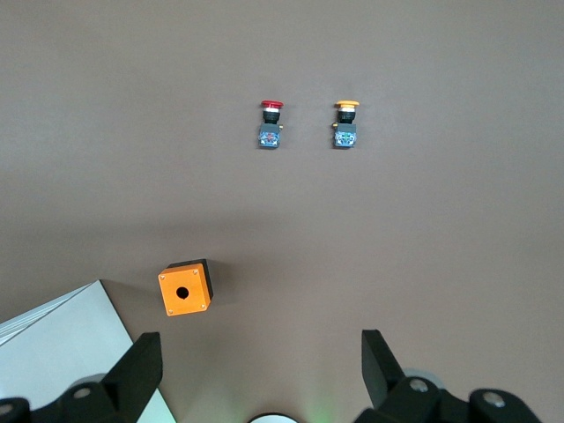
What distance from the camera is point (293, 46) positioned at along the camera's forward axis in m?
0.584

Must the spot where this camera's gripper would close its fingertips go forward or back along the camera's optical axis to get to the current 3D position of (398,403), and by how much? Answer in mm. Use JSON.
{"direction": "back", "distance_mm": 67}

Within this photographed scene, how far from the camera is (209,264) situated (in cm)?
64.5

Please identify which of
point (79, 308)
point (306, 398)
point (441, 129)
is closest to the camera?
point (79, 308)

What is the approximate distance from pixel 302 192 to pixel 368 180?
12.2cm

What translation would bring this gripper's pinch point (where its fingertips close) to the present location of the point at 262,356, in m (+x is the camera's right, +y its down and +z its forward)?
(-0.033, 0.226, 0.512)

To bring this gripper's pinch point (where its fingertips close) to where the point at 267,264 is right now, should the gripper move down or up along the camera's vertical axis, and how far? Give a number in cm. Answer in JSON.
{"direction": "down", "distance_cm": 3.8}

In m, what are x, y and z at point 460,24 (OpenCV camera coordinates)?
(0.302, -0.323, 0.577)

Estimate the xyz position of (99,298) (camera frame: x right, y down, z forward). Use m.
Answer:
(-0.339, 0.157, 0.621)

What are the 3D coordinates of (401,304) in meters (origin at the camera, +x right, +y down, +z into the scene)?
(0.227, 0.177, 0.659)

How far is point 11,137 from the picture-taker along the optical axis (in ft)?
1.990

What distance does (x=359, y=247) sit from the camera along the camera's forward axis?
640 millimetres

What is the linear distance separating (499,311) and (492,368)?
4.83 inches

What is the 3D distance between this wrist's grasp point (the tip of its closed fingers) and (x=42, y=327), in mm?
457

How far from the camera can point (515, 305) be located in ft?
2.163

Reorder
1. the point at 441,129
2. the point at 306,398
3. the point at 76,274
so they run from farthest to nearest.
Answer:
the point at 306,398, the point at 76,274, the point at 441,129

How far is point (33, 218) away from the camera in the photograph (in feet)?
2.065

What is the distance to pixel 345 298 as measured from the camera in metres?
0.657

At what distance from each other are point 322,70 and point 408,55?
152 millimetres

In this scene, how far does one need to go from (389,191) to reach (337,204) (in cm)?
9.8

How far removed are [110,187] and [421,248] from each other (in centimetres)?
58.8

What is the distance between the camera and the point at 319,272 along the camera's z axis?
0.648 metres

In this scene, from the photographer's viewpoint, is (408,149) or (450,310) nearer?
(408,149)

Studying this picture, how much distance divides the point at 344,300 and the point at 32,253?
600mm

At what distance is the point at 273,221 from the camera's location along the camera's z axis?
63.3 cm

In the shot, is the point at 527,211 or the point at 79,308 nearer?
the point at 79,308

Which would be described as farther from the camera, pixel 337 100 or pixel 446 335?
pixel 446 335
